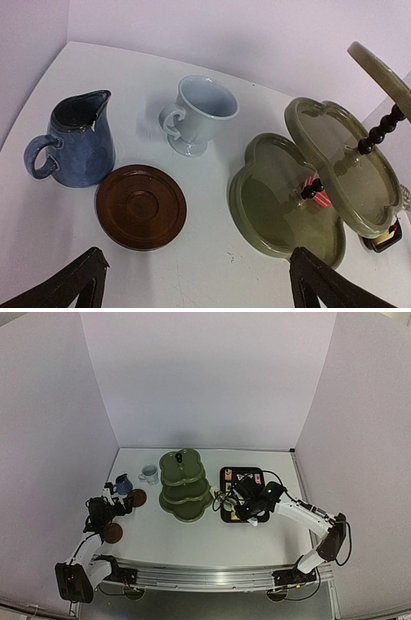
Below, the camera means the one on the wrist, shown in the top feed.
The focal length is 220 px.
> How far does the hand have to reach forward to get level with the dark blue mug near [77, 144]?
12.0 centimeters or so.
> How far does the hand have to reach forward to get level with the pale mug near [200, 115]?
18.7 centimeters or so.
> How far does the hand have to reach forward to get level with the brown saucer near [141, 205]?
13.5 centimeters or so.
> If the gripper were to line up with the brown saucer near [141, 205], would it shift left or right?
Easy: left.
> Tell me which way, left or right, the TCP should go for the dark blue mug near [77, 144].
Pretty sure it's left.
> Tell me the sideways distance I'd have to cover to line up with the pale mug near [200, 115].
0.1 centimeters right, approximately.
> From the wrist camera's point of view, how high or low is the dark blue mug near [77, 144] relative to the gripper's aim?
Moving 0.8 centimeters up aligns it.
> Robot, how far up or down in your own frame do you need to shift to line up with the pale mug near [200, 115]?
Should be 1.5 centimeters up.
